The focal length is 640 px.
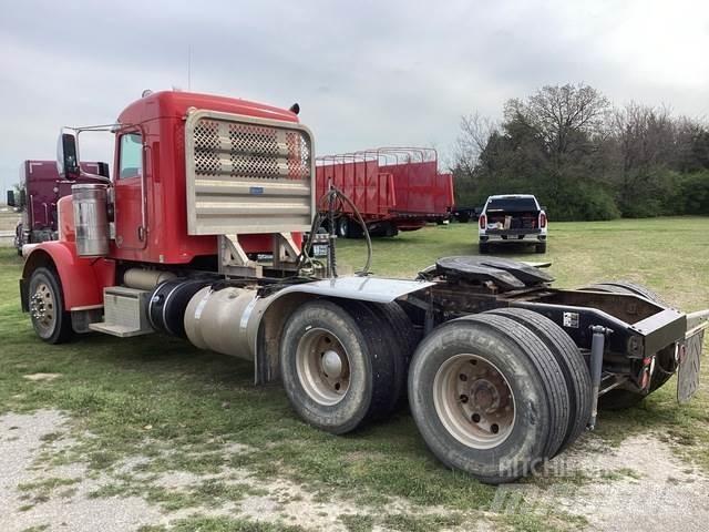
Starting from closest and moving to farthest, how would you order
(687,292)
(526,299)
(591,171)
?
(526,299) → (687,292) → (591,171)

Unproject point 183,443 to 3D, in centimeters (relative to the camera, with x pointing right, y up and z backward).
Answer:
(-118, -123, -443)

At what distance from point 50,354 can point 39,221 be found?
13650 millimetres

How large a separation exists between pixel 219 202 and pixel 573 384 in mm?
4071

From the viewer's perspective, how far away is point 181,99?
6316 millimetres

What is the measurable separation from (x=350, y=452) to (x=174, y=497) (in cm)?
116

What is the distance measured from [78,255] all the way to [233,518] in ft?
15.6

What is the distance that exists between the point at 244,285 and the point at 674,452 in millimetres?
3810

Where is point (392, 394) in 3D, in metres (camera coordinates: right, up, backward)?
(0.26, -0.88, -4.41)

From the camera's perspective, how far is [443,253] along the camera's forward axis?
18016 mm

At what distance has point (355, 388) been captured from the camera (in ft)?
14.4

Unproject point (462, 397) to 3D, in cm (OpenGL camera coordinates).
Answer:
(67, -82, -399)

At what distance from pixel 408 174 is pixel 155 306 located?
53.8ft

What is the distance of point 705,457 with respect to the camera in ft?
13.3

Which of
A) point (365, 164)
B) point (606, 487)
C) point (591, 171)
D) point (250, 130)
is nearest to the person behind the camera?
point (606, 487)

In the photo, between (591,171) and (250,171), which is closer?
(250,171)

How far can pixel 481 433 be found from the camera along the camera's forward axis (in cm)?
386

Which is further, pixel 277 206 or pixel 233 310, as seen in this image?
pixel 277 206

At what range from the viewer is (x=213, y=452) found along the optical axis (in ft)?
13.9

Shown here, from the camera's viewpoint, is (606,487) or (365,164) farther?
(365,164)

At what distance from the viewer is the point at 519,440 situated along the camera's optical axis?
11.6ft

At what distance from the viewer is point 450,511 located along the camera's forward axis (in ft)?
11.0

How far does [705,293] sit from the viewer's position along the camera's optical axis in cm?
1052
